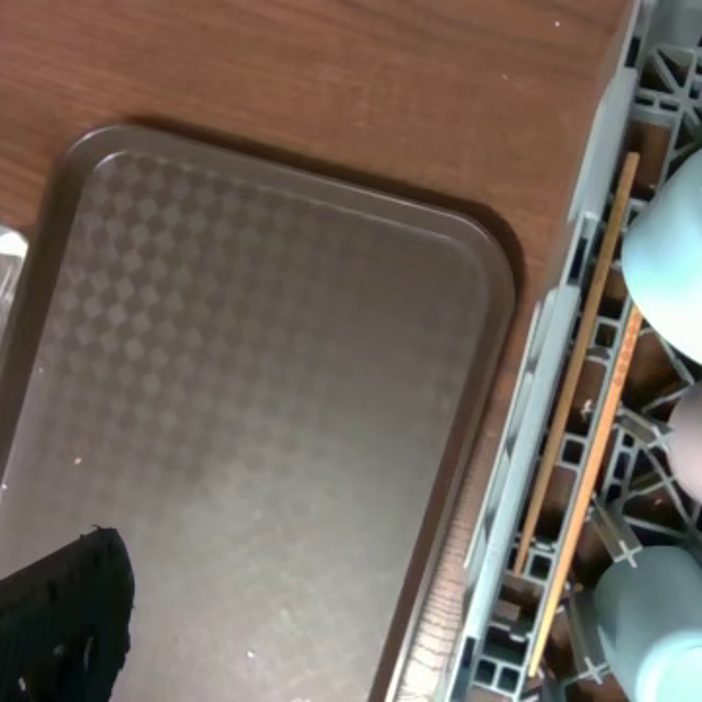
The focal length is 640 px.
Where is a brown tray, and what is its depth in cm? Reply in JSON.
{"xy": [264, 309], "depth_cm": 39.0}
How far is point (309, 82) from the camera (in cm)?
38.9
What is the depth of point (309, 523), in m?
0.39
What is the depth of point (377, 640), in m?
0.38
